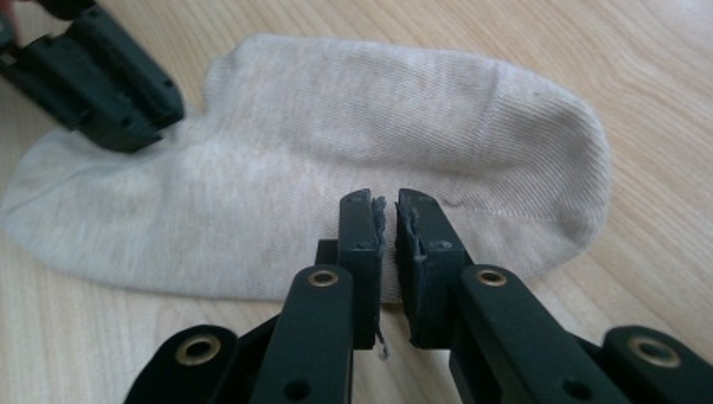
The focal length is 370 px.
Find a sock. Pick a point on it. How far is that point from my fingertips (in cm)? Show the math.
Where the fingertips would meet: pixel (384, 229), depth ≈ 11.2 cm
Sock: pixel (335, 127), depth ≈ 10.6 cm
Forward = object depth - fingertip depth = 10.6 - 11.2 = -0.6 cm
Right of the fingertips ≈ -1.5 cm
Down from the fingertips ≈ -3.0 cm
Straight-line distance = √(forward² + right² + down²) = √((-0.6)² + (-1.5)² + (-3.0)²) = 3.4 cm
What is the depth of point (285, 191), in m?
0.10
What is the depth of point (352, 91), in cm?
11.4
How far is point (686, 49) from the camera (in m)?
0.14
